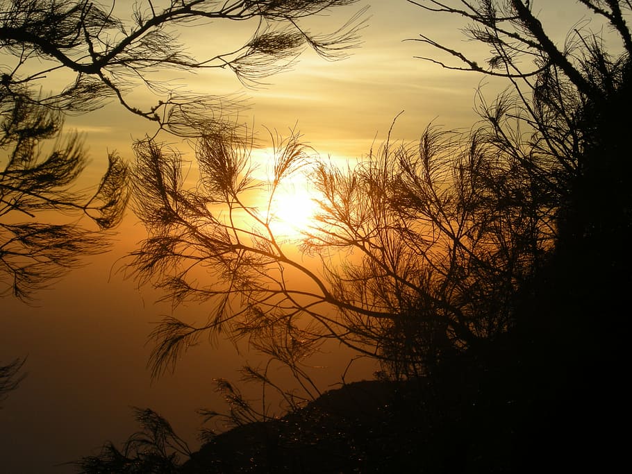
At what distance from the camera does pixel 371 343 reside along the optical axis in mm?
5027

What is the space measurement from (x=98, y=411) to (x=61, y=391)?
37.3 ft

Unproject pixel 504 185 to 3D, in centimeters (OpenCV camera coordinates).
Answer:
(161, -44, 468)

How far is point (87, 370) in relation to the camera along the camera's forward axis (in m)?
72.9

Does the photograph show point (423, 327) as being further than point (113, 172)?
No

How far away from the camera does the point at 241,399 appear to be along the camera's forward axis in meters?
5.79

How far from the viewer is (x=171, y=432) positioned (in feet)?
18.4

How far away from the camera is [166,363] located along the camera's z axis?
16.5 feet

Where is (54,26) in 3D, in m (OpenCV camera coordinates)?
(-2.03, -1.64, 4.26)

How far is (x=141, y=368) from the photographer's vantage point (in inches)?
2800

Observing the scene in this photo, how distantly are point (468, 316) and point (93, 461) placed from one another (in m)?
3.83

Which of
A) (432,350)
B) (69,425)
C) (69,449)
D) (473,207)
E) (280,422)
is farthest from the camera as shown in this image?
(69,425)

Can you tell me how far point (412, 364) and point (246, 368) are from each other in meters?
2.36

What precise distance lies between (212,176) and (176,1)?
156 cm

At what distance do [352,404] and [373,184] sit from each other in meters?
2.84

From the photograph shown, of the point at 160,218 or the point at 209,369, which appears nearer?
the point at 160,218

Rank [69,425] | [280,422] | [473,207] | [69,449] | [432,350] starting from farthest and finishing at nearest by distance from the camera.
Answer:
[69,425] → [69,449] → [280,422] → [473,207] → [432,350]

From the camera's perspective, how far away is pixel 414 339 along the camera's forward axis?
4266 millimetres

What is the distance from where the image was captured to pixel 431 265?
16.4 feet

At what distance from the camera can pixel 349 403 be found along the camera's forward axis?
741 centimetres

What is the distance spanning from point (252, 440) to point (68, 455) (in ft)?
144

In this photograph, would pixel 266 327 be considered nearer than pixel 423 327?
No

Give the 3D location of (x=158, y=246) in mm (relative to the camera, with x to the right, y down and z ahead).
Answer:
(-1473, 84, 5129)
